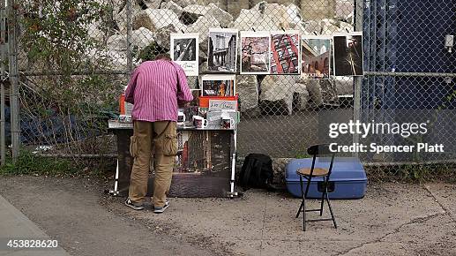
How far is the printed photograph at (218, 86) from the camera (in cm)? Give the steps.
Edges: (200, 85), (235, 85)
Actual size ≈ 40.1 cm
Size in the image = 235 - 200 = 35 px
Focal length ≈ 600 px
Distance from the camera = focal length · actual size / size in the image = 600 · 40.1 / 35 = 687.4 cm
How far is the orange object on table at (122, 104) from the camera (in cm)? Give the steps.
Edges: (121, 93), (122, 115)
Actual size ≈ 23.1 cm
Size in the image = √((122 - 121)² + (115 - 93)²) = 22 px
Distance from the camera = focal length · actual size / size in the image = 600 · 23.1 / 22 = 630.0 cm
